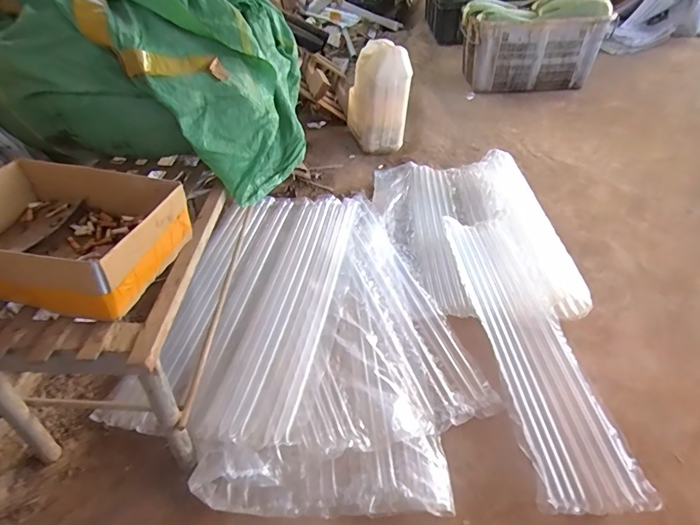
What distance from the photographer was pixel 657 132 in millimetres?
1913

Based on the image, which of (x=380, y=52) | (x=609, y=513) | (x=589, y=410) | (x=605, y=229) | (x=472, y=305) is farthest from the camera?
(x=380, y=52)

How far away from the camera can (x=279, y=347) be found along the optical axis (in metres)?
0.90

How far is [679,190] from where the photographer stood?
1.50 m

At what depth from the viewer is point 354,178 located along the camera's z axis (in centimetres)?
159.7

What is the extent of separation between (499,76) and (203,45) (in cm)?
207.7

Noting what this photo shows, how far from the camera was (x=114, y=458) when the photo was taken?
76.3 centimetres

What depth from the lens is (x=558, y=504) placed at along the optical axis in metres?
0.70

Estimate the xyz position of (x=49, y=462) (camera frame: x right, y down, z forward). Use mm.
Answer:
(-548, 365, 737)

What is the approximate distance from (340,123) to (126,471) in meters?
1.83

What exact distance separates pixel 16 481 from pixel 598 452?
3.388 feet

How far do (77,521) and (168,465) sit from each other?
6.20 inches

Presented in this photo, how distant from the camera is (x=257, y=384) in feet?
2.69

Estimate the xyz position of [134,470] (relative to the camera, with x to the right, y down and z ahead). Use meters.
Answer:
(-0.394, 0.380, 0.744)

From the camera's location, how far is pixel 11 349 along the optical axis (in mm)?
502

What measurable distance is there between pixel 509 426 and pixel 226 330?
2.025 ft

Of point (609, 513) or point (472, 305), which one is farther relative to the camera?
point (472, 305)

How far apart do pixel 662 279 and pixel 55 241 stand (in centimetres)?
140.3

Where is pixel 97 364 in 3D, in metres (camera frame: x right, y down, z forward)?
(-0.317, 0.127, 0.508)

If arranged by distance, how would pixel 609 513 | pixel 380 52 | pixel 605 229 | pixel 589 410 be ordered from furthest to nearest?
pixel 380 52 → pixel 605 229 → pixel 589 410 → pixel 609 513

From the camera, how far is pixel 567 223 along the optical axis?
1368mm

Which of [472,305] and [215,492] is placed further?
[472,305]

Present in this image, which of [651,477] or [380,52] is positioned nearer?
[651,477]
